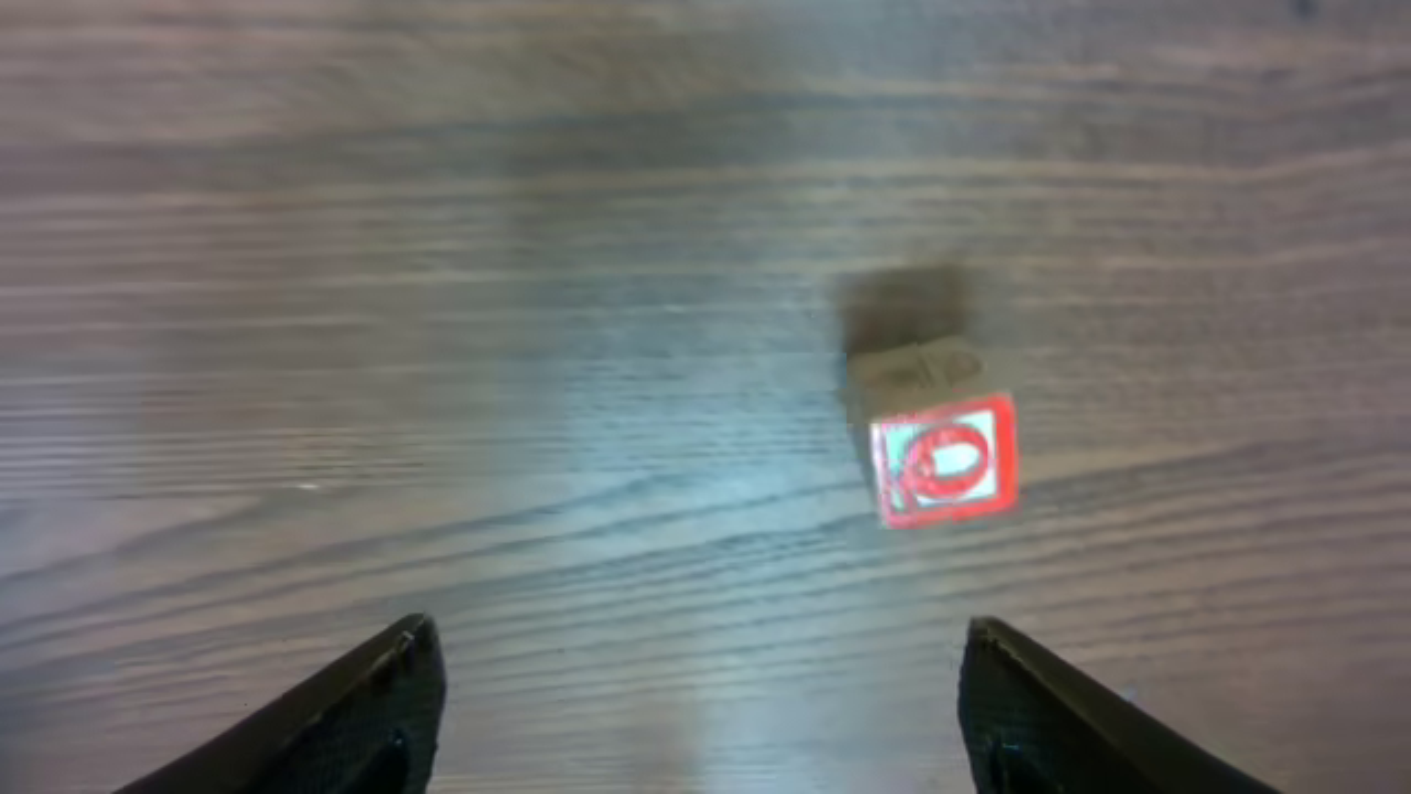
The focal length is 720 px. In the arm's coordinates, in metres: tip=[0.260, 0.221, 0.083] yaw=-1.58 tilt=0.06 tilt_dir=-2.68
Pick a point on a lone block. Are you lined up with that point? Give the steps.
Lone block: pixel (944, 451)
Where the gripper would land: (691, 363)
Error right in the image ≈ 0.053 m
Error up in the image ≈ -0.006 m
Image right, in the arm's axes = (cos(yaw), sin(yaw)) = (cos(-1.58), sin(-1.58)) = (-0.009, -1.000)
Image up, in the arm's axes = (-sin(yaw), cos(yaw)) = (1.000, -0.009)
Move = error right * image right + error up * image up = 0.053 * (-0.009, -1.000) + (-0.006) * (1.000, -0.009) = (-0.006, -0.053) m
Goal = tip + move = (0.260, 0.221) + (-0.006, -0.053) = (0.254, 0.168) m
Distance to move = sqrt((-0.006)^2 + (-0.053)^2) = 0.053 m
Lined up (within 0.02 m)? 0.053 >= 0.02, so no
